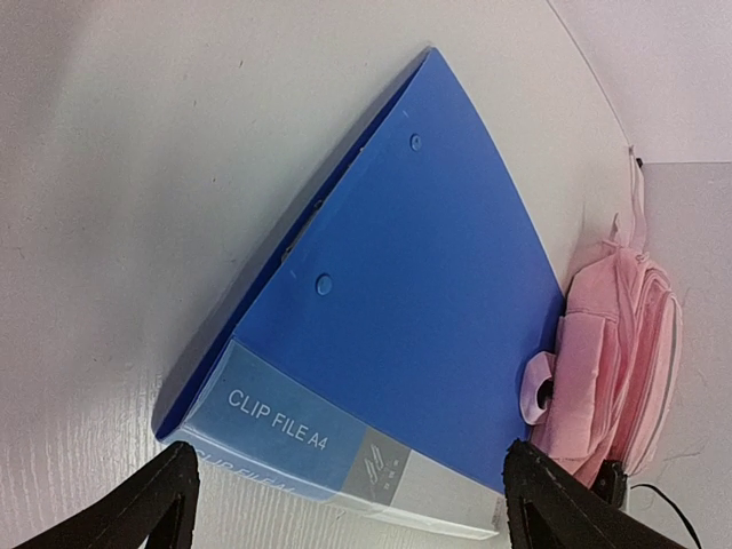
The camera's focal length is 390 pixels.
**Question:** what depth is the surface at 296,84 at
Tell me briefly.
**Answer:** I'd say 15.5 cm.

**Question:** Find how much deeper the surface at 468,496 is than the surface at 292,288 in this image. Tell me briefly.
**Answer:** By about 9.7 cm.

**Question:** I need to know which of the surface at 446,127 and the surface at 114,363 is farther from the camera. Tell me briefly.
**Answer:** I think the surface at 446,127.

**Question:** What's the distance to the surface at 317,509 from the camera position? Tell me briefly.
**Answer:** Estimated at 17.4 cm.

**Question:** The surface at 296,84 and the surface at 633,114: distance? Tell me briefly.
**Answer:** Around 71.5 cm, point to point.

